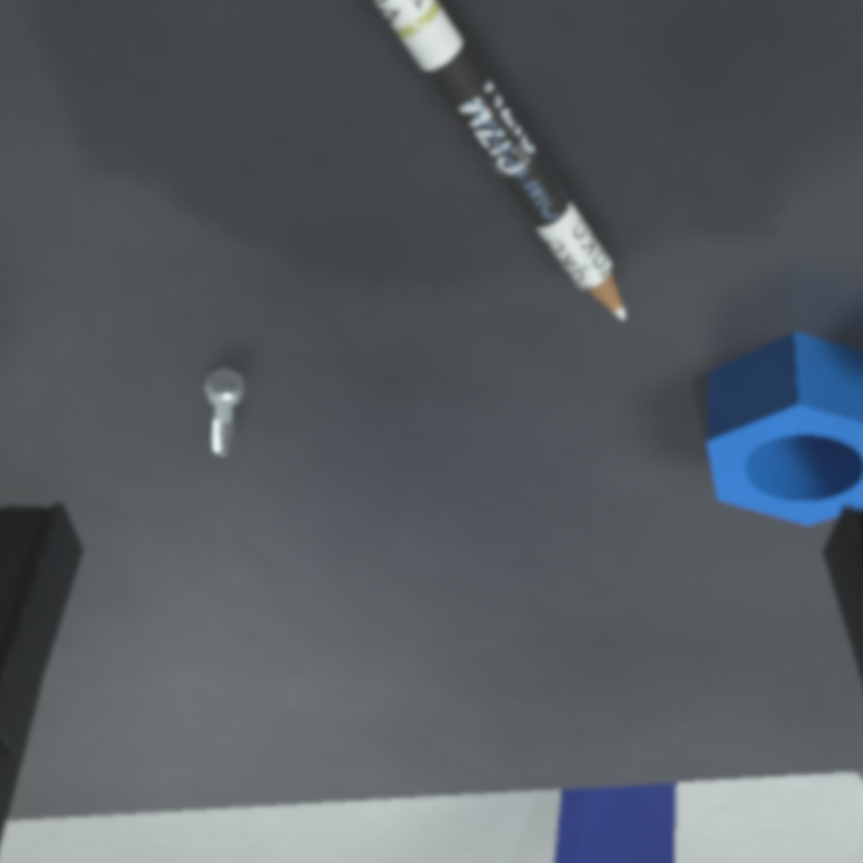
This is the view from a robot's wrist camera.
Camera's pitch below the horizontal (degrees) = 36°
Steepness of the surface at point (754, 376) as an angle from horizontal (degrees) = 90°
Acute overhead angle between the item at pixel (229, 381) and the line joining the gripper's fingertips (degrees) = 78°
